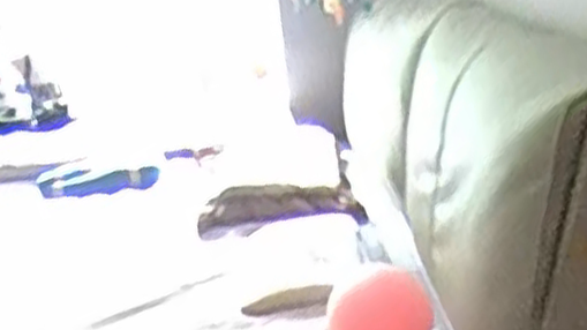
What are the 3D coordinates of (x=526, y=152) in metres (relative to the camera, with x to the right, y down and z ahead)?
(0.369, -0.019, 1.363)

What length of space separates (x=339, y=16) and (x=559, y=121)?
164.9 centimetres

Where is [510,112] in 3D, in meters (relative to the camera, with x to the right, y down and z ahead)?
(0.359, -0.087, 1.426)

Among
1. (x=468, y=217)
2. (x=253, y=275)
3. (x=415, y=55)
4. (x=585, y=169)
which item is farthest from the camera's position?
(x=415, y=55)

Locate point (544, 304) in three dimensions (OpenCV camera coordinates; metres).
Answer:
(0.410, 0.227, 1.396)

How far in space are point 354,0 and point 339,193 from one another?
2.670 ft

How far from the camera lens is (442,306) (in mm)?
1664

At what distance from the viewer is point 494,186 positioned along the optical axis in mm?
1469

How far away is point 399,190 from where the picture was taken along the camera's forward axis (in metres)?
2.266

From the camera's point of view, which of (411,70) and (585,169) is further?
(411,70)

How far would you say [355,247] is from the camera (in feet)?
7.028

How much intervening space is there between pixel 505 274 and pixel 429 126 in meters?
0.670

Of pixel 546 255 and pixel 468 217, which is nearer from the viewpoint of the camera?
pixel 546 255

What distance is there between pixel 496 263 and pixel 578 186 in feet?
0.679

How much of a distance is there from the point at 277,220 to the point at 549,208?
107.8 centimetres

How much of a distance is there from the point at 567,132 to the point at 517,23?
481 millimetres

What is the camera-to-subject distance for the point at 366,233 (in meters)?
2.238

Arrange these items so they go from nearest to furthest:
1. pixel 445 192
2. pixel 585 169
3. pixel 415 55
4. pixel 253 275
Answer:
pixel 585 169 → pixel 445 192 → pixel 253 275 → pixel 415 55

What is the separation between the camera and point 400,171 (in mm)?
2268

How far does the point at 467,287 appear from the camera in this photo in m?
1.568

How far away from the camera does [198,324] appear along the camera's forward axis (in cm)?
185.8

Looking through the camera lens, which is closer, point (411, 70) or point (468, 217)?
point (468, 217)

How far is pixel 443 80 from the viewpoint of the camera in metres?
1.864
